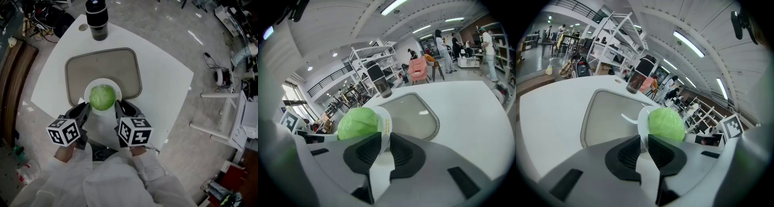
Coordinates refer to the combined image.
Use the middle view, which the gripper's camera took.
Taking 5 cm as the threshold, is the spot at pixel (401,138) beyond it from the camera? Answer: Yep
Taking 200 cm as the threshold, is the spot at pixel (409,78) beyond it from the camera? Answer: Yep
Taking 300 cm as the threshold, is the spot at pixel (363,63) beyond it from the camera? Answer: Nope
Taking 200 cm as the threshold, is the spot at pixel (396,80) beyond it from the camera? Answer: Yep
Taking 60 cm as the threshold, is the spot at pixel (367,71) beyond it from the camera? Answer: Nope
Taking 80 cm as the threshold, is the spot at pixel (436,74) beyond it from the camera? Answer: Yep
